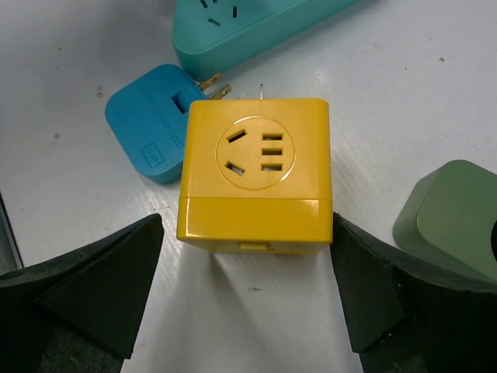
forward gap from fingertips along the approach axis to the teal power strip = 95 mm.
remaining stroke from the gripper tips to the blue plug = 65 mm.
finger-to-socket block near (256, 192) gap = 39 mm.
the teal power strip lateral offset from the fingertips = Left: 16 mm.
